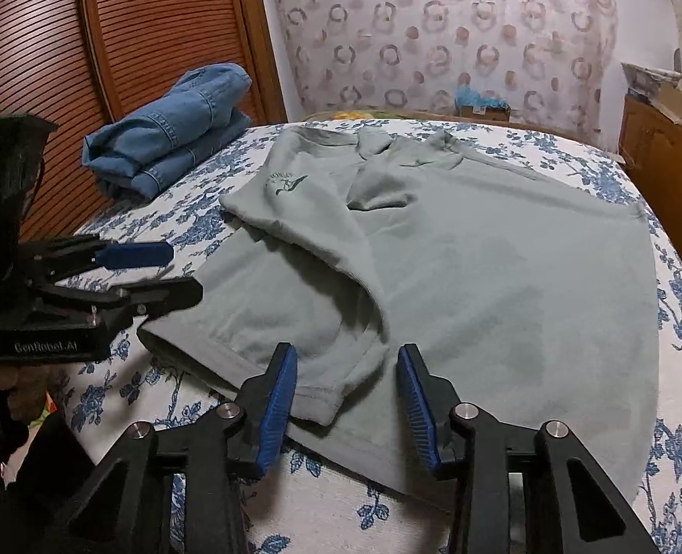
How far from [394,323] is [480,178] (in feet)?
0.50

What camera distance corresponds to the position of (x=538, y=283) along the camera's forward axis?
0.14m

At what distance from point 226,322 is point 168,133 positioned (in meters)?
0.32

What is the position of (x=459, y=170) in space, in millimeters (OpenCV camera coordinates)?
(96, -86, 230)

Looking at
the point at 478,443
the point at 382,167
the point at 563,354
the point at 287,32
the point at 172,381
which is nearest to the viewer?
the point at 478,443

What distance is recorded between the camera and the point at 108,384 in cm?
12.6

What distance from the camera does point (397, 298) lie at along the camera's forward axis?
0.14 m

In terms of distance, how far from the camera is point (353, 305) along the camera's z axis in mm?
145

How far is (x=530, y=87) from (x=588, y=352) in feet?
6.54

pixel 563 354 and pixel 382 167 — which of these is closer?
pixel 563 354

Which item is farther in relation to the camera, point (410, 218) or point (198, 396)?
point (410, 218)

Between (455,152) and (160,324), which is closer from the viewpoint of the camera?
(160,324)

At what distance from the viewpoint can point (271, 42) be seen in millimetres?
1747

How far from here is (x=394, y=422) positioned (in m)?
0.11

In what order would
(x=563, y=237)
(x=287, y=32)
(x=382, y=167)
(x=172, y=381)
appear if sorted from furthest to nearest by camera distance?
1. (x=287, y=32)
2. (x=382, y=167)
3. (x=563, y=237)
4. (x=172, y=381)

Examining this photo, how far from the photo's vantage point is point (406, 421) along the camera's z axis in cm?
10.5

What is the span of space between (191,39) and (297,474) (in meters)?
1.29

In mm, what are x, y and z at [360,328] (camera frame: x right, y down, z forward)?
(8, 22, 134)

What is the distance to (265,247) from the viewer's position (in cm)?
18.8

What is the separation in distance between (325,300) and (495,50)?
200.8cm

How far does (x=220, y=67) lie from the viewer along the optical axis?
1.214ft

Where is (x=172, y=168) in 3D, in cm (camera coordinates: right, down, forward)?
(-21.9, -14.0, 34.9)

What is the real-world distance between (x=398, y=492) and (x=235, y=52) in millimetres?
1456
